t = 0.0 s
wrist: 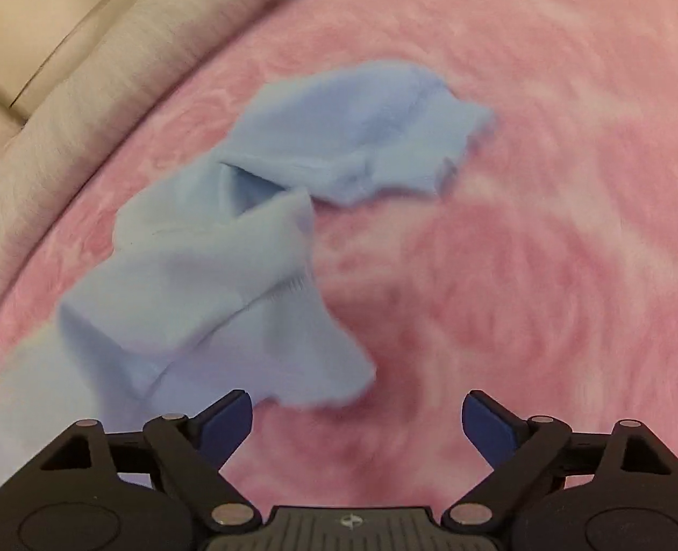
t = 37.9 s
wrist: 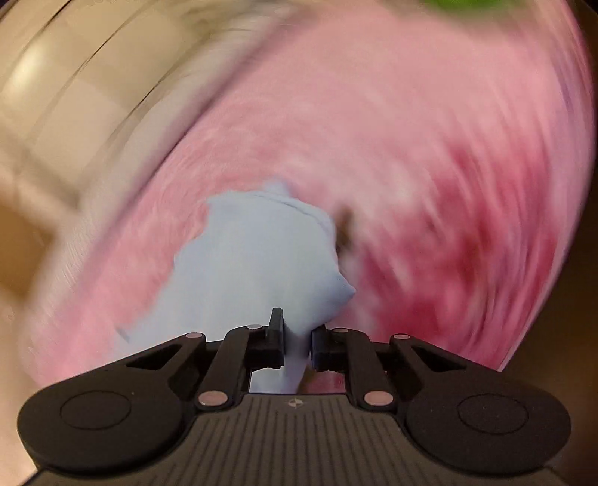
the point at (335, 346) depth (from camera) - 9.7 centimeters
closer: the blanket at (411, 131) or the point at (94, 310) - The blanket at (411, 131)
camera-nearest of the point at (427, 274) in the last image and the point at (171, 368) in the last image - The point at (171, 368) in the last image
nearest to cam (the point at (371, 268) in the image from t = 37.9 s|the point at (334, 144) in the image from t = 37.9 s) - The point at (371, 268) in the image from t = 37.9 s
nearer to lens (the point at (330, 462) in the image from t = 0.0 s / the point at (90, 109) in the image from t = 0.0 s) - The point at (330, 462) in the image from t = 0.0 s
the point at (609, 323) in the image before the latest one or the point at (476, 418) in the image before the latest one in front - The point at (476, 418) in the image before the latest one
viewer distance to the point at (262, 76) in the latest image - 66.3 centimeters
